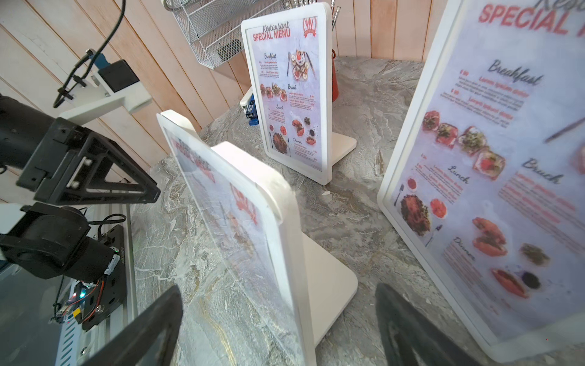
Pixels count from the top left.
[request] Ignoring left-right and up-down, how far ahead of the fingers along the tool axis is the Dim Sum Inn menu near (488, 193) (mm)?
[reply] 63mm
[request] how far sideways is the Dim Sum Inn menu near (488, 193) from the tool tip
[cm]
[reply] right by 14.5cm
